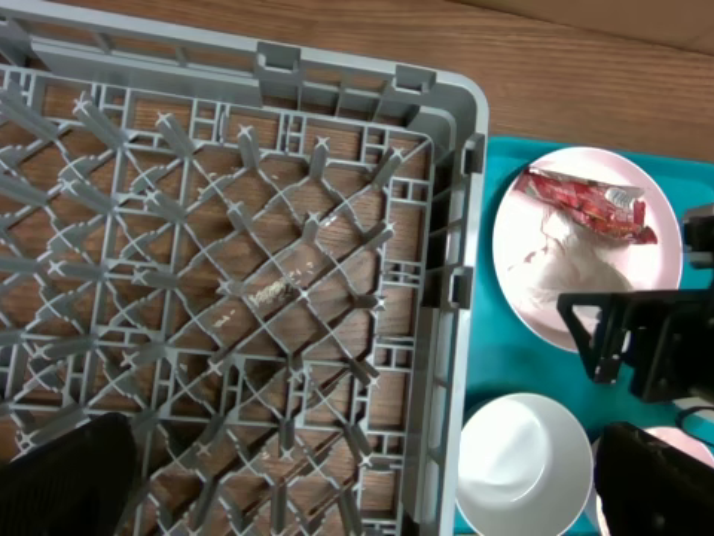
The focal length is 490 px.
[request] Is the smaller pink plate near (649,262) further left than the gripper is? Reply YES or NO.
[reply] NO
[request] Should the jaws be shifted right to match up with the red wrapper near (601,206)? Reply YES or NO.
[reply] YES
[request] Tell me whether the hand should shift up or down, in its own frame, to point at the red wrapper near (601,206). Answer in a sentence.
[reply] In the gripper's own frame, pointing straight at the red wrapper near (601,206) requires the gripper to move down.
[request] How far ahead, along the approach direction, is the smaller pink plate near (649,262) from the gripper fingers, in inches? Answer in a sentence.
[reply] Measured along the approach axis, the fingertips are short of the smaller pink plate near (649,262) by 13.4 in.
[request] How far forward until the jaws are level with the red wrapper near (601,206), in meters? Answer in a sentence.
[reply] The axial distance from the jaws to the red wrapper near (601,206) is 0.343 m.
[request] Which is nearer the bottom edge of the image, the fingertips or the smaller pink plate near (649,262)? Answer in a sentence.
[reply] The fingertips are closer to the bottom edge than the smaller pink plate near (649,262).
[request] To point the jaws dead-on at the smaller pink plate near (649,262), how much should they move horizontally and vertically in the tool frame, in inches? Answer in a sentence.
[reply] The sideways and vertical offset from the gripper's axis to the smaller pink plate near (649,262) is 10.4 in right and 4.8 in down.
